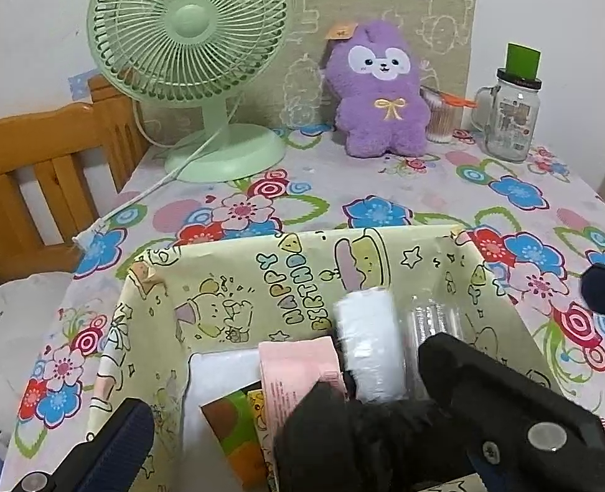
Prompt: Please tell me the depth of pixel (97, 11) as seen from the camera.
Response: 30.0 cm

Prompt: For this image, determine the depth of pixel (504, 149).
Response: 52.8 cm

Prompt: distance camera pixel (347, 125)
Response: 51.7 cm

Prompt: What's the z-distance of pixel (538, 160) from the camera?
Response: 55.5 cm

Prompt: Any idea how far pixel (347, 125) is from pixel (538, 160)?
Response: 34.1 cm

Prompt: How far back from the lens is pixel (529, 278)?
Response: 32.2 cm

